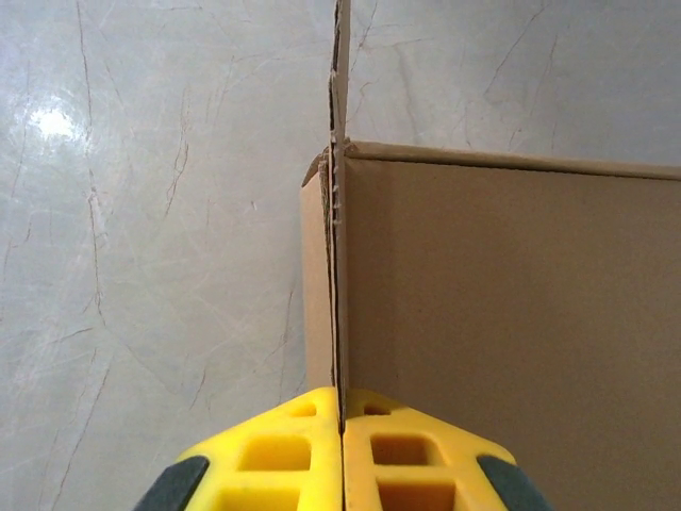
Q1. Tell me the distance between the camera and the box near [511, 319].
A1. About 5.4 inches

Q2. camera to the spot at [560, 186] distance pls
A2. About 5.7 inches

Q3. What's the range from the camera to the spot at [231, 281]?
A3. About 7.2 inches

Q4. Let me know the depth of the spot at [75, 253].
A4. About 6.8 inches

